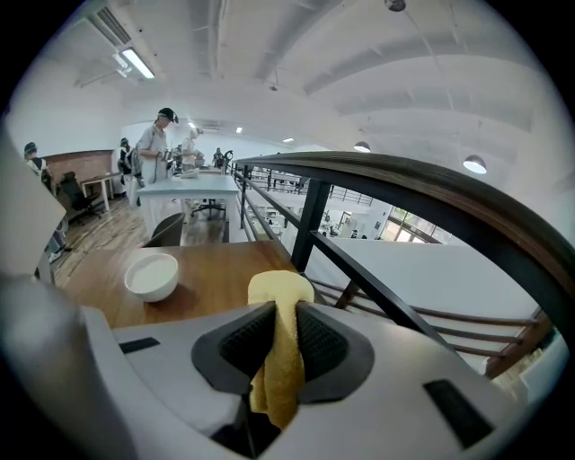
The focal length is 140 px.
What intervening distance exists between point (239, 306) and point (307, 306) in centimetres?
16.7

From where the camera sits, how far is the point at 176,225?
0.57 metres

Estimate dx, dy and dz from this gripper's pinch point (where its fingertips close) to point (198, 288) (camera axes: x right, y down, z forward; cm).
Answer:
(-16.4, 5.4, 11.7)

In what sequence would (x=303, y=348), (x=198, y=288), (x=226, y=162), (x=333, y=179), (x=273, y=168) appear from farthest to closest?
(x=226, y=162)
(x=273, y=168)
(x=333, y=179)
(x=198, y=288)
(x=303, y=348)

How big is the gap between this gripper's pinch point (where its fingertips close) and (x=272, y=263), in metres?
0.23

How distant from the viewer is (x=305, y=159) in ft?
1.25

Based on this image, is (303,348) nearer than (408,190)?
Yes

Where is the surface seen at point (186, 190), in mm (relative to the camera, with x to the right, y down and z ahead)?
(-726, -309, 827)

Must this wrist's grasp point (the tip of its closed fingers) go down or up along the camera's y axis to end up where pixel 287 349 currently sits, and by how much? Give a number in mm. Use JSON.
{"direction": "down", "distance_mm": 46}

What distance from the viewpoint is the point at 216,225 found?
1.98 m

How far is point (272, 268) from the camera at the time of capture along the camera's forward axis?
1.057ft

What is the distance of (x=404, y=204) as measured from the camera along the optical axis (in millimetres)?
169

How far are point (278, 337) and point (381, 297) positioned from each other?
0.23 meters

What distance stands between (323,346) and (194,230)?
2.14 m

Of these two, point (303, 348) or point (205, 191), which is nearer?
point (303, 348)

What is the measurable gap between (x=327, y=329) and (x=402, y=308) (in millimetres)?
235

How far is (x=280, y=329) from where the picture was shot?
10.0cm

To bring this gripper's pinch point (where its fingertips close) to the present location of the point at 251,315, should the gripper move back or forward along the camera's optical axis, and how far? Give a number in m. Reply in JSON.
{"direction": "back", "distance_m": 0.026}

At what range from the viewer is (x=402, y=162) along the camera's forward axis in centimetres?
15.5

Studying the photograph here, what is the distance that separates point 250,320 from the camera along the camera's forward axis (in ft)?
0.25

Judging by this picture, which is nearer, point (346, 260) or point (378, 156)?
point (378, 156)

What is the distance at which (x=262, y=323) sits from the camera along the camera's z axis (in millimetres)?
87

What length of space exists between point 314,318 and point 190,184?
1.32m

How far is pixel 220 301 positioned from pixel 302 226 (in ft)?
1.04

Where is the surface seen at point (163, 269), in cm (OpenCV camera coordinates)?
(-22.4, 6.5, 19.1)

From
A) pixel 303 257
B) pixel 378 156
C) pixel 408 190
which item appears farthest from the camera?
pixel 303 257

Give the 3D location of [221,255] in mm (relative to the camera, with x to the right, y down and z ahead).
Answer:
(-166, 57, 323)
